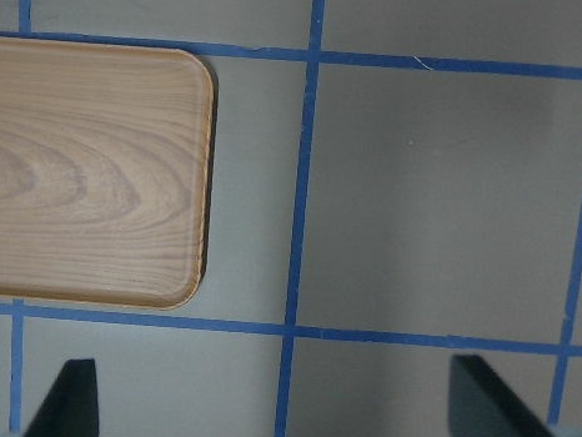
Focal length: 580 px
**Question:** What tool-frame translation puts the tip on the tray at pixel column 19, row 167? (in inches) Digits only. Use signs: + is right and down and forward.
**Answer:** [-7.6, -0.6, 13.6]

